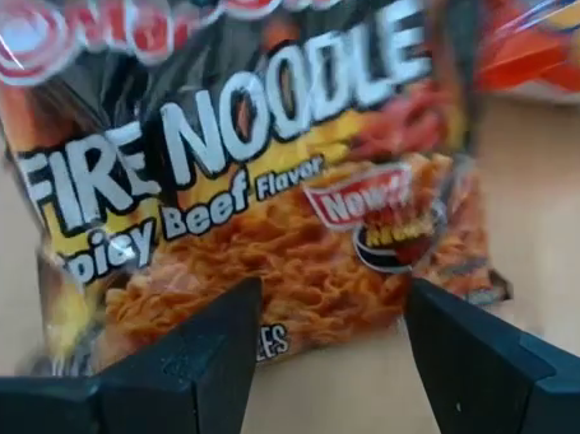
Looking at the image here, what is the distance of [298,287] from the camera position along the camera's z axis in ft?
0.354

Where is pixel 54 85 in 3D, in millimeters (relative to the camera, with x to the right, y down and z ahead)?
(-48, -27, 84)

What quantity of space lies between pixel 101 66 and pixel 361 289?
0.082 m

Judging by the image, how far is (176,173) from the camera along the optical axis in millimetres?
94

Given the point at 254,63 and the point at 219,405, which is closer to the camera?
the point at 219,405

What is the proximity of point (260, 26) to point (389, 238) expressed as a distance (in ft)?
0.198

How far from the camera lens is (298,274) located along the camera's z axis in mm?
107

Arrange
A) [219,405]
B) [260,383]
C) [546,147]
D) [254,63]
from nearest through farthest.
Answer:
1. [219,405]
2. [254,63]
3. [260,383]
4. [546,147]

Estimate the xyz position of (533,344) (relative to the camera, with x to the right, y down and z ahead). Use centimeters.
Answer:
(4.1, 2.1, 6.8)

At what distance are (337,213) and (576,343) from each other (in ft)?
0.284

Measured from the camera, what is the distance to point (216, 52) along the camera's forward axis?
0.302ft

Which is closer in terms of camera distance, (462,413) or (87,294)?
(462,413)

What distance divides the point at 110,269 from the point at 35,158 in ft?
0.095

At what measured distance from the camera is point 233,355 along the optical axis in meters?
0.078

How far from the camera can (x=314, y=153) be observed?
0.331 feet

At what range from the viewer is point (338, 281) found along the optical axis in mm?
109

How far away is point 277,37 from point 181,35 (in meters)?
0.021

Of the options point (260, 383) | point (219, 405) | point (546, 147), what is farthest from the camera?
point (546, 147)

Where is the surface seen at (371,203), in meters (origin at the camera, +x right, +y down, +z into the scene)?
(0.021, -0.004, 0.105)

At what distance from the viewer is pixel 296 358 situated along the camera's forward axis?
120 millimetres

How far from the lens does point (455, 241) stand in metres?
0.110
